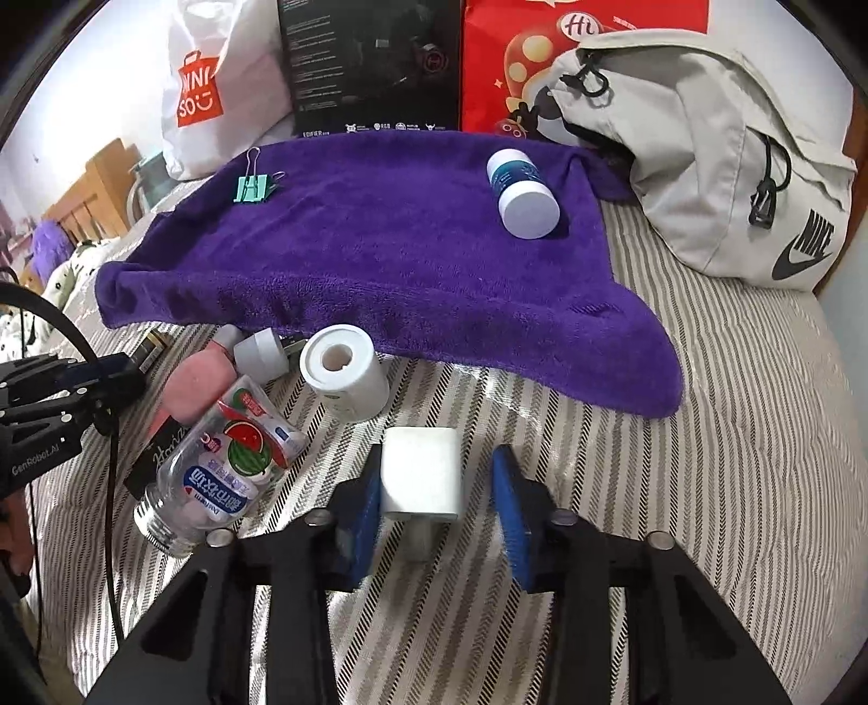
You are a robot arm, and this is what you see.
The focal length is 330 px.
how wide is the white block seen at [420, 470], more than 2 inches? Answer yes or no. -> No.
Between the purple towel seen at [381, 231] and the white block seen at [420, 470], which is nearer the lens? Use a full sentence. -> Between the white block seen at [420, 470] and the purple towel seen at [381, 231], the lens is nearest to the white block.
